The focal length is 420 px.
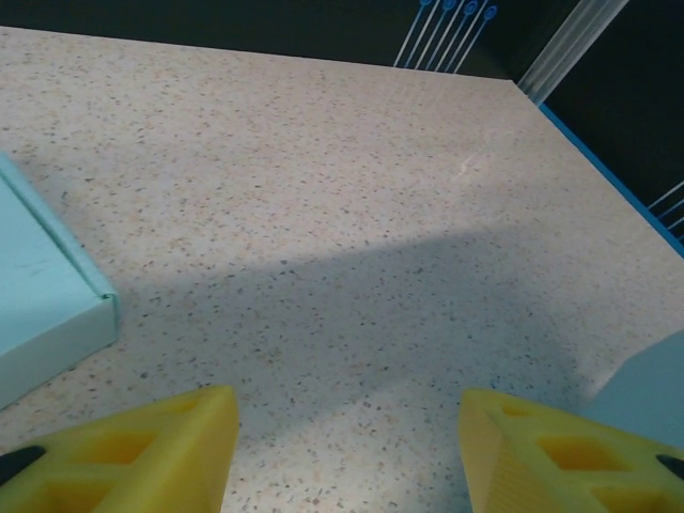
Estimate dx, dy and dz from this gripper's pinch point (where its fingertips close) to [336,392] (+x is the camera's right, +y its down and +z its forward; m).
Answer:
(-0.005, 0.045, 0.147)

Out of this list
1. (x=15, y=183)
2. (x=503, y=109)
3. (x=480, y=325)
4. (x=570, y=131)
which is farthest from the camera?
(x=570, y=131)

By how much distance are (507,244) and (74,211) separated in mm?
345

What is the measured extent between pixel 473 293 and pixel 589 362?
0.360 ft

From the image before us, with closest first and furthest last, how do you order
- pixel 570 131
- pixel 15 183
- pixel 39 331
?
pixel 39 331, pixel 15 183, pixel 570 131

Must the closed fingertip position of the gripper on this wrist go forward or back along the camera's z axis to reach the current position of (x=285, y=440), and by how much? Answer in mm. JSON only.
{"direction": "forward", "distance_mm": 121}

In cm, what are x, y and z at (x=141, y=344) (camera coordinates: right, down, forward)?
(-10.4, 4.6, 21.6)

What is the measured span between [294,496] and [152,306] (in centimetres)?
12.5

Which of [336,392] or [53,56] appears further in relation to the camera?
[53,56]

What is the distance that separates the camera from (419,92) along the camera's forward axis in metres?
0.508

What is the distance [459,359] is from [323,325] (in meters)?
0.099

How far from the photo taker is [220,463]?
83mm

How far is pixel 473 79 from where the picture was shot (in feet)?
1.960

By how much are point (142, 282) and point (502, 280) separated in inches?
10.91

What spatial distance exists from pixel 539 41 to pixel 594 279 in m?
0.399

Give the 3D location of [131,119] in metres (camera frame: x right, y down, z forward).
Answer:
(-0.157, -0.102, 0.308)

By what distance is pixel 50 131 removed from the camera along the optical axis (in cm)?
27.4

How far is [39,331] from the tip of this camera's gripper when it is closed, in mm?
140

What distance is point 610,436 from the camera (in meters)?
0.068

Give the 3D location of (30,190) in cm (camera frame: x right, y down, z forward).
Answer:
(-15.0, -3.1, 19.8)

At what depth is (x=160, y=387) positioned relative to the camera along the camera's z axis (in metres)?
0.207

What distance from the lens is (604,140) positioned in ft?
1.995

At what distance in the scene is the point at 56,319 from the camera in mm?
168

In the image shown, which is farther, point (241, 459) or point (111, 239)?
point (111, 239)

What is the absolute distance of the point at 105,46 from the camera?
1.136 ft

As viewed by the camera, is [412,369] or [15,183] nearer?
[15,183]

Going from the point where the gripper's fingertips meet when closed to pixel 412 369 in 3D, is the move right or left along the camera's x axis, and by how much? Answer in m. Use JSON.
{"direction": "right", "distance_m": 0.044}
